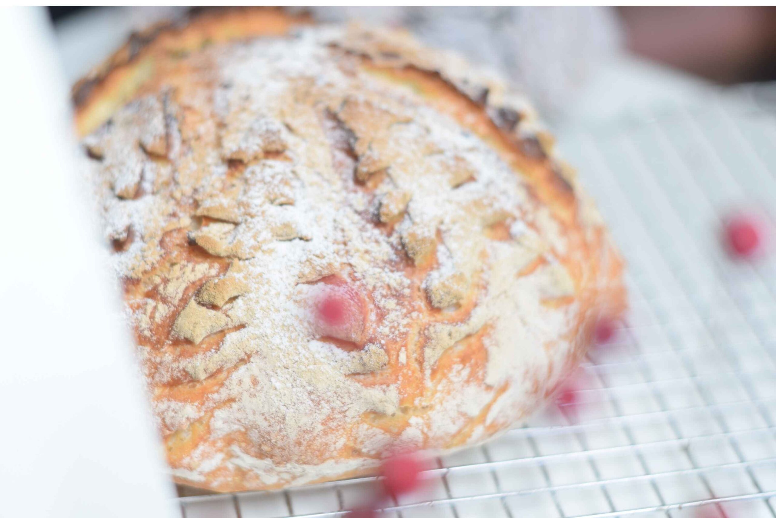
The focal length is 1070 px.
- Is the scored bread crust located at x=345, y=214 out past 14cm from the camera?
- Yes.
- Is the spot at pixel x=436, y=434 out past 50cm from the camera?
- No.
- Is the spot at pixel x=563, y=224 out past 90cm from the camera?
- No.
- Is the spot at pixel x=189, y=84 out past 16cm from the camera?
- Yes.
